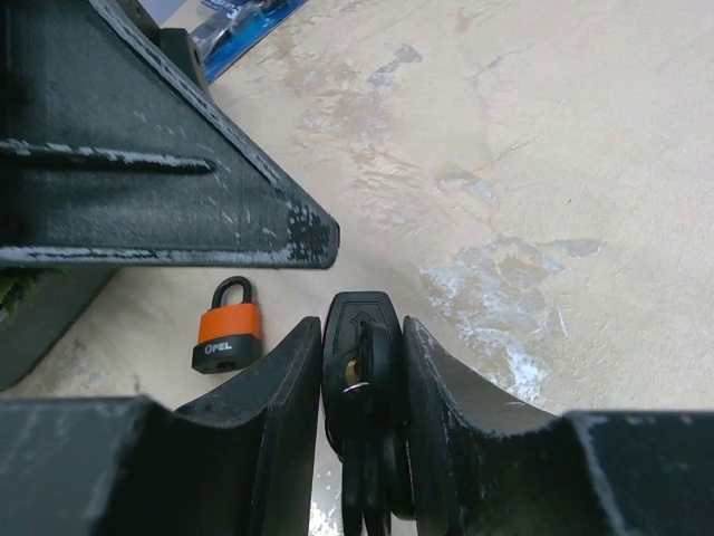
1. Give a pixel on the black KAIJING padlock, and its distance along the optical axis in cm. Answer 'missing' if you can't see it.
missing
2. Tell me how far into the scene the black padlock sits, measured from the camera. Answer 'missing' if you can't see it.
about 14.5cm
